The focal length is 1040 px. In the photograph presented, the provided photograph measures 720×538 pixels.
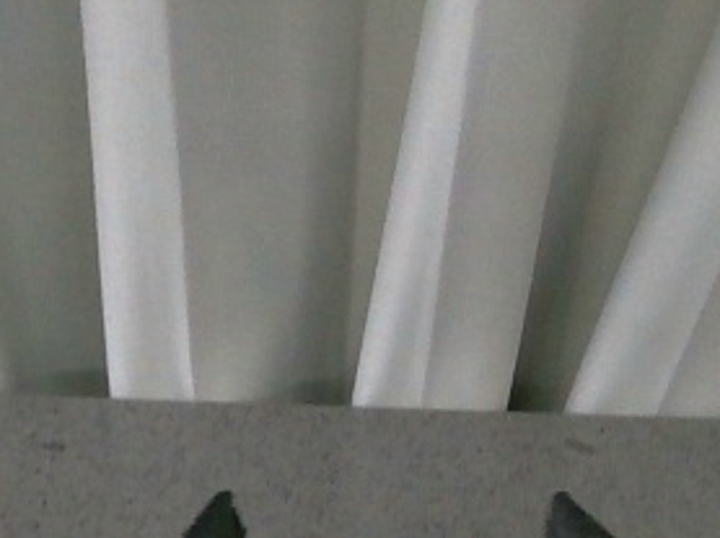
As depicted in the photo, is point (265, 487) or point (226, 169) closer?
point (226, 169)

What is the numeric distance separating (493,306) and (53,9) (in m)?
0.258

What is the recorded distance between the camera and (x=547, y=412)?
1.995 ft

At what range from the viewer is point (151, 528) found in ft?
1.611

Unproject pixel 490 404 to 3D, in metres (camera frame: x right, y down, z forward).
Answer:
(0.072, 0.076, 0.581)

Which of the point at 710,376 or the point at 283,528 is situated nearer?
the point at 283,528

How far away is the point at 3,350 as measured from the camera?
1.867 feet

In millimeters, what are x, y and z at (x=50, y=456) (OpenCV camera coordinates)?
(-163, 99, 529)

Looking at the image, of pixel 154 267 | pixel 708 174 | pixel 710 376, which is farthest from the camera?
pixel 710 376

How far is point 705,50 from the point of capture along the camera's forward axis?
0.467 metres

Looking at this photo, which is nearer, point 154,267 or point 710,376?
point 154,267

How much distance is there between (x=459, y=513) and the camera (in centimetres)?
51.3

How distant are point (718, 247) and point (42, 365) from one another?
372 millimetres

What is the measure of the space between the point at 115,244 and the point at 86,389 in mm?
139

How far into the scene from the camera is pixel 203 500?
510 mm

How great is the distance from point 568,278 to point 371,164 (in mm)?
127

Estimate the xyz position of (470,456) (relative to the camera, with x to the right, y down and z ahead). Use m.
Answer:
(0.058, 0.100, 0.549)

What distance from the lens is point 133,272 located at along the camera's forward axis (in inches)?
20.14

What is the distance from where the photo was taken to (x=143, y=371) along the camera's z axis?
1.831 ft

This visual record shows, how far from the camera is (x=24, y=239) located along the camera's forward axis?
54.4 cm

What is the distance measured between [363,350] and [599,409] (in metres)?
0.137

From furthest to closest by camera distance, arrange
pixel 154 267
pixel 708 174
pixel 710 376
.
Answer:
pixel 710 376, pixel 154 267, pixel 708 174

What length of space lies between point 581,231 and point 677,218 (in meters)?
0.067
